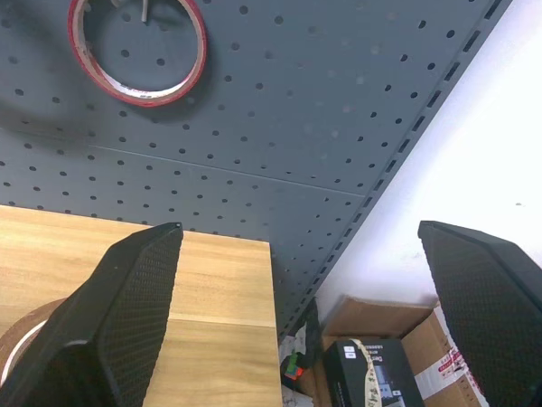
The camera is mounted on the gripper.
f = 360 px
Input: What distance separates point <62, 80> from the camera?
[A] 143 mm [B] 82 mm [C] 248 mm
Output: [C]
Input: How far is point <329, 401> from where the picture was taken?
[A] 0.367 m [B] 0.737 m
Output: [B]
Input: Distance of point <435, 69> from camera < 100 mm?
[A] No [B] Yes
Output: [A]
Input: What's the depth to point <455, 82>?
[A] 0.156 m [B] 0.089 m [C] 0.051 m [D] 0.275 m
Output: [D]
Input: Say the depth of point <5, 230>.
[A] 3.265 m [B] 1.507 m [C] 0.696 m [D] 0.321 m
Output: [D]
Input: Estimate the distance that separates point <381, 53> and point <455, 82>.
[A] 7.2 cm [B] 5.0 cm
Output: [A]
